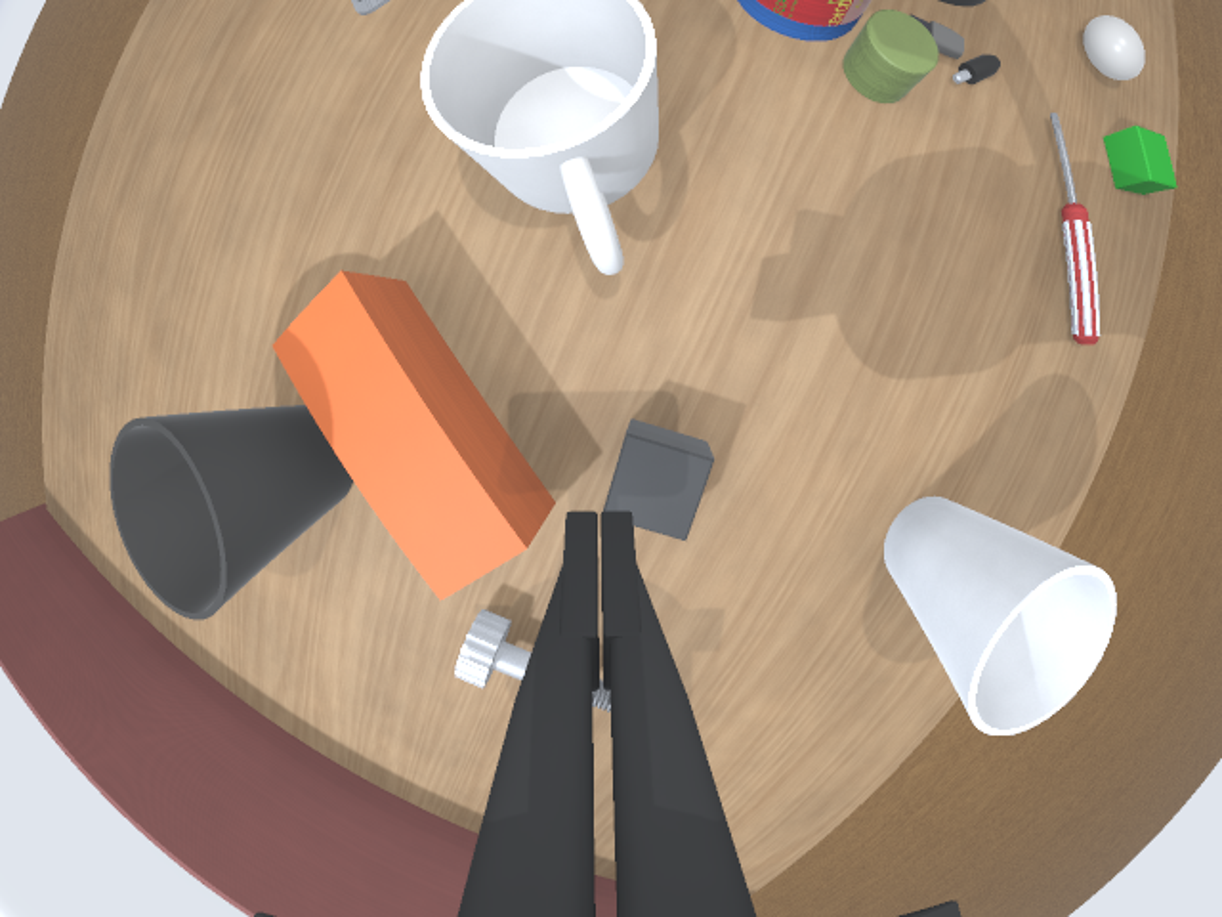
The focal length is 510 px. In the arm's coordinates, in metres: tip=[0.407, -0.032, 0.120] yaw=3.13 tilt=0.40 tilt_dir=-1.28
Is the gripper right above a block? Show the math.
Block: pixel (659, 478)
Where the gripper would land: (626, 455)
Error right in the image ≈ 0.013 m
Error up in the image ≈ -0.009 m
Image right, in the arm's axes = (cos(yaw), sin(yaw)) = (cos(3.13), sin(3.13)) = (-1.000, 0.012)
Image up, in the arm's axes = (-sin(yaw), cos(yaw)) = (-0.012, -1.000)
Move = error right · image right + error up · image up = 0.013 · (-1.000, 0.012) + (-0.009) · (-0.012, -1.000) = (-0.013, 0.009) m
Target = tip + move = (0.407, -0.032) + (-0.013, 0.009) = (0.394, -0.023) m
Distance to move = √((-0.013)² + 0.009²) = 0.016 m
Lined up (within 0.02 m)? 0.016 < 0.02, so yes
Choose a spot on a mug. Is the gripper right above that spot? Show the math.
Mug: pixel (548, 98)
Where the gripper would land: (626, 455)
Error right in the image ≈ -0.037 m
Error up in the image ≈ 0.158 m
Image right, in the arm's axes = (cos(yaw), sin(yaw)) = (cos(3.13), sin(3.13)) = (-1.000, 0.012)
Image up, in the arm's axes = (-sin(yaw), cos(yaw)) = (-0.012, -1.000)
Move = error right · image right + error up · image up = -0.037 · (-1.000, 0.012) + 0.158 · (-0.012, -1.000) = (0.035, -0.158) m
Target = tip + move = (0.407, -0.032) + (0.035, -0.158) = (0.442, -0.190) m
Distance to move = √(0.035² + (-0.158)²) = 0.162 m
Lined up (within 0.02 m)? 0.162 ≥ 0.02, so no
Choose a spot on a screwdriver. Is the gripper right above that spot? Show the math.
Screwdriver: pixel (1079, 256)
Where the gripper would land: (626, 455)
Error right in the image ≈ 0.233 m
Error up in the image ≈ 0.105 m
Image right, in the arm's axes = (cos(yaw), sin(yaw)) = (cos(3.13), sin(3.13)) = (-1.000, 0.012)
Image up, in the arm's axes = (-sin(yaw), cos(yaw)) = (-0.012, -1.000)
Move = error right · image right + error up · image up = 0.233 · (-1.000, 0.012) + 0.105 · (-0.012, -1.000) = (-0.234, -0.102) m
Target = tip + move = (0.407, -0.032) + (-0.234, -0.102) = (0.173, -0.134) m
Distance to move = √((-0.234)² + (-0.102)²) = 0.255 m
Lined up (within 0.02 m)? 0.255 ≥ 0.02, so no
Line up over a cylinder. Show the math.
Cylinder: pixel (890, 56)
Where the gripper would land: (626, 455)
Error right in the image ≈ 0.110 m
Error up in the image ≈ 0.171 m
Image right, in the arm's axes = (cos(yaw), sin(yaw)) = (cos(3.13), sin(3.13)) = (-1.000, 0.012)
Image up, in the arm's axes = (-sin(yaw), cos(yaw)) = (-0.012, -1.000)
Move = error right · image right + error up · image up = 0.110 · (-1.000, 0.012) + 0.171 · (-0.012, -1.000) = (-0.112, -0.170) m
Target = tip + move = (0.407, -0.032) + (-0.112, -0.170) = (0.295, -0.202) m
Distance to move = √((-0.112)² + (-0.170)²) = 0.204 m
Already lined up (within 0.02 m)? 0.204 ≥ 0.02, so no
